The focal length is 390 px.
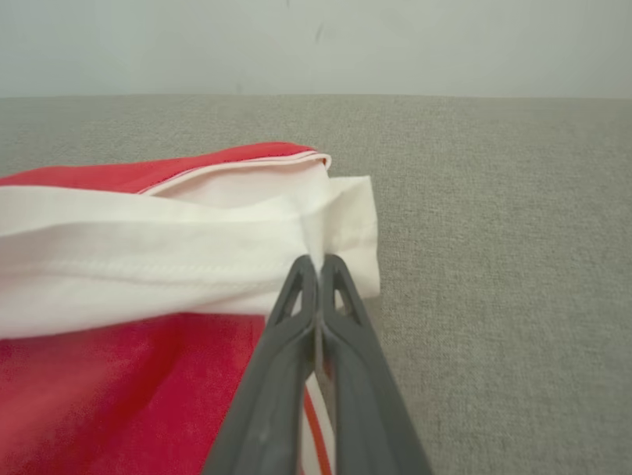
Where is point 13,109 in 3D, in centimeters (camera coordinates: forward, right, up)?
(35.5, -28.2, 11.9)

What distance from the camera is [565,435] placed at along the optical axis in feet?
0.412

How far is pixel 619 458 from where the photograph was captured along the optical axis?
12.0 cm

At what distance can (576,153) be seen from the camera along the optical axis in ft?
0.757

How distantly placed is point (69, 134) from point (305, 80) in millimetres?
288

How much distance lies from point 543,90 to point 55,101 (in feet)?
1.695

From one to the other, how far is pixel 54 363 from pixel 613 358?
8.27 inches

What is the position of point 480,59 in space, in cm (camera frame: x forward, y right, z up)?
(42.1, 18.6, 20.2)

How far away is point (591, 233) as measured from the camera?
0.181m

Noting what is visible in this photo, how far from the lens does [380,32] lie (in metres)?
0.425

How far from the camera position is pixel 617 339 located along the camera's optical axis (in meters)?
0.145

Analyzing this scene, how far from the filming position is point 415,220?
195 millimetres

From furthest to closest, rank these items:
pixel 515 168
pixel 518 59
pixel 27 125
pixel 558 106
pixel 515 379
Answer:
1. pixel 518 59
2. pixel 27 125
3. pixel 558 106
4. pixel 515 168
5. pixel 515 379

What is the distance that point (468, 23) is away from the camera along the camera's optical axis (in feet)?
1.308

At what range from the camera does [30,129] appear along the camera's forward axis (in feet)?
1.025

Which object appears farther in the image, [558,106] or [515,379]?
[558,106]

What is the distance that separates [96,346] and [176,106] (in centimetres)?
23.9

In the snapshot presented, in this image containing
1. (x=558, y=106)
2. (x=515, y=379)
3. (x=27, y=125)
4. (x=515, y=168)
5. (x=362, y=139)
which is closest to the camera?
(x=515, y=379)

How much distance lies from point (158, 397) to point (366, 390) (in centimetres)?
10.5

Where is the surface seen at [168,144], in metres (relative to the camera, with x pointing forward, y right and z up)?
(0.271, -0.104, 0.065)

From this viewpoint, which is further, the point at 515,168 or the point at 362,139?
the point at 362,139

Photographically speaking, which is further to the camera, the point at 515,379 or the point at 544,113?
the point at 544,113

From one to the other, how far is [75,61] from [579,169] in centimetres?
62.7
